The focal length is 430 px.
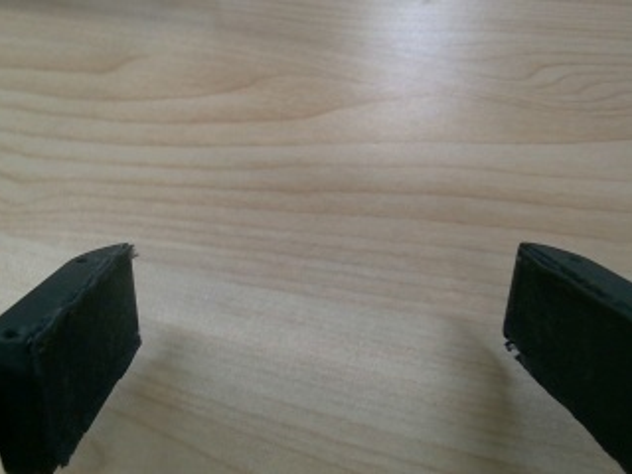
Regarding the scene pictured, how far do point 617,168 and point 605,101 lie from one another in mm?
31

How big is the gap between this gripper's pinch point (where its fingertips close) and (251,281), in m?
0.02

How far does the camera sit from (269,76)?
15.9 cm

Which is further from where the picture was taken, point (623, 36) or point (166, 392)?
point (623, 36)

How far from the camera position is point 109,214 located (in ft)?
0.41

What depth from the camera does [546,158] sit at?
142 millimetres

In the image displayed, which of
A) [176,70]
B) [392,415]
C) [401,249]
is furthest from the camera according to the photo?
[176,70]

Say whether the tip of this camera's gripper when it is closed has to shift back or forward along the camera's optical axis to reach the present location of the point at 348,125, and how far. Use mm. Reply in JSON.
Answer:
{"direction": "forward", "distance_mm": 34}

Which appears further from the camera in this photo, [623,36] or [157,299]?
[623,36]

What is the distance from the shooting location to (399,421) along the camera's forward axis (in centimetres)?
10.0

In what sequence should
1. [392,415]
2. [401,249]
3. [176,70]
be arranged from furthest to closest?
1. [176,70]
2. [401,249]
3. [392,415]

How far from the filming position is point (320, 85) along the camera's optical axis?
157 millimetres

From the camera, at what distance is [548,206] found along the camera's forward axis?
0.13 meters

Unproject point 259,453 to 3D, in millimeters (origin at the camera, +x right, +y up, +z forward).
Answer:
(-13, -48, 95)

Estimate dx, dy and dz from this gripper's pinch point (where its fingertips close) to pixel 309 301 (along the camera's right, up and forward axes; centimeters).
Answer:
(-0.3, -1.1, 0.1)

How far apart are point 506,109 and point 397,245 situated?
2.75 inches

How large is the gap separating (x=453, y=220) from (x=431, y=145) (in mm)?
29

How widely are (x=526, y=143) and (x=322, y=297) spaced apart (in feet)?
0.29

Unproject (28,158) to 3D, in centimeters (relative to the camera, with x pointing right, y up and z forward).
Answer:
(-9.5, 2.6, 13.5)

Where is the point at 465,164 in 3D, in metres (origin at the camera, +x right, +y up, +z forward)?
(0.047, 0.023, 0.139)

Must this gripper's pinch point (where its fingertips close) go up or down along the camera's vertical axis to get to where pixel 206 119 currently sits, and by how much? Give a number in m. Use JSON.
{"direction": "up", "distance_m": 0.047}

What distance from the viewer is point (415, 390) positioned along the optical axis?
0.10m

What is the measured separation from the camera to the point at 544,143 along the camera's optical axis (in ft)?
0.48

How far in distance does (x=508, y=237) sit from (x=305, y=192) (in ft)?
0.20

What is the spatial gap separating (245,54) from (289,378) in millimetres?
124

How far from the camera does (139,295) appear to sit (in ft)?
0.37
